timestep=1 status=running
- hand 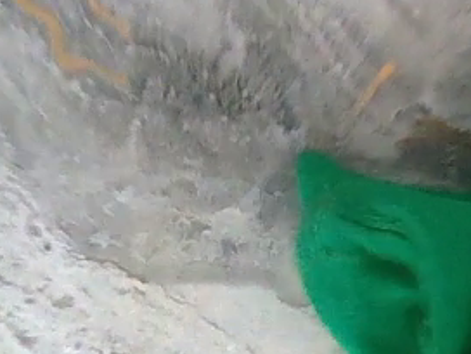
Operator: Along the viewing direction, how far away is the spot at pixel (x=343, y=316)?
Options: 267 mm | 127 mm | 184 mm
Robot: 127 mm
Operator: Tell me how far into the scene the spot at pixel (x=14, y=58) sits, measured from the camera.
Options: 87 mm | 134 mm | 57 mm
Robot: 134 mm
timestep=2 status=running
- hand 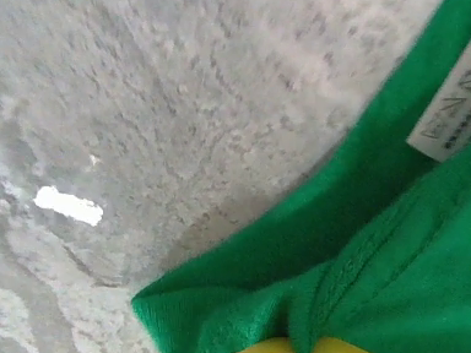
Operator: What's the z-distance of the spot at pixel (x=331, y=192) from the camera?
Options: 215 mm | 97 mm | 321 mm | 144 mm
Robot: 97 mm
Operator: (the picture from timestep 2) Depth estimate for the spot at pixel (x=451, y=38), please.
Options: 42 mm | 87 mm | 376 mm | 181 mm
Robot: 87 mm
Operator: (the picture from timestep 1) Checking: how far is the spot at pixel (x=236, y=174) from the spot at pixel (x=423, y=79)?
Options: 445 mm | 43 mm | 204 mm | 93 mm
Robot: 43 mm
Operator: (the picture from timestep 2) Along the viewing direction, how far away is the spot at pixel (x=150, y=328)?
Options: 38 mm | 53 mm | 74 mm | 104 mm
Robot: 104 mm
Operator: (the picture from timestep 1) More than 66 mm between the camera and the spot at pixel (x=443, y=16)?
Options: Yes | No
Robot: Yes
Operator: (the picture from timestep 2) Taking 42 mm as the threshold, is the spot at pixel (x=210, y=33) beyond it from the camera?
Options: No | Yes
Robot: Yes
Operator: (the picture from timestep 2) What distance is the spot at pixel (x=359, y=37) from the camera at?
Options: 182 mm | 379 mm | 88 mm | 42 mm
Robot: 88 mm
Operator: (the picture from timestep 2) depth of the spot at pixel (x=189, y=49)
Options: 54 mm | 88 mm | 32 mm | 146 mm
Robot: 88 mm
